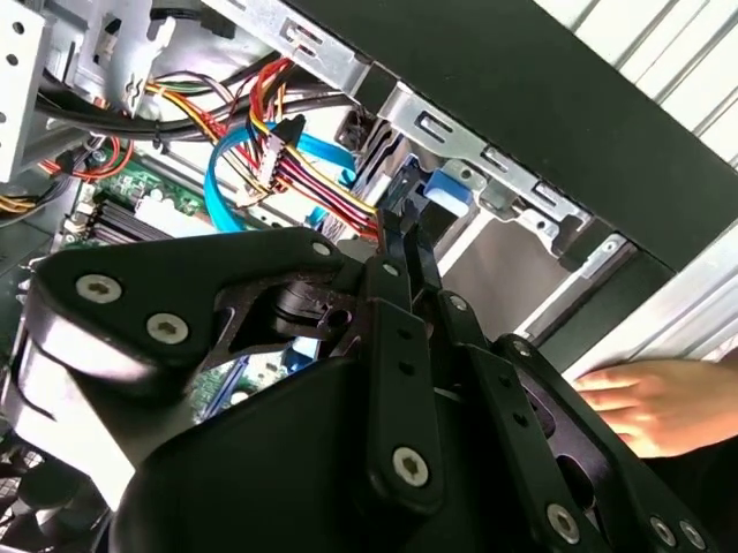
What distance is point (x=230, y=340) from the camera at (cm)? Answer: 10 cm
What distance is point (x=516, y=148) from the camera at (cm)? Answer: 14 cm
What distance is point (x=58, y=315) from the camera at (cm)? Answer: 6 cm
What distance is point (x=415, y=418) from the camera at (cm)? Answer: 7 cm
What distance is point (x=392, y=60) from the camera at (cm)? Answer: 13 cm
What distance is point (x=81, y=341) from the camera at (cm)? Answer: 7 cm
